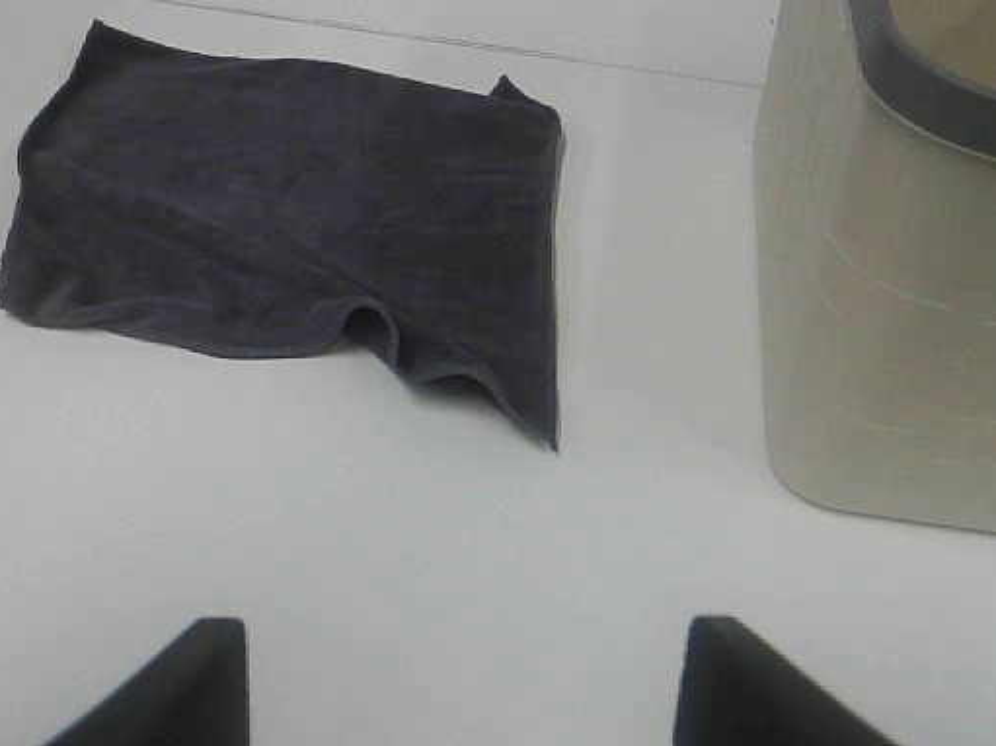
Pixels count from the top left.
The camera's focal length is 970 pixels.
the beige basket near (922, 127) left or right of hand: Right
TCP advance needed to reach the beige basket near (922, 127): 208 mm
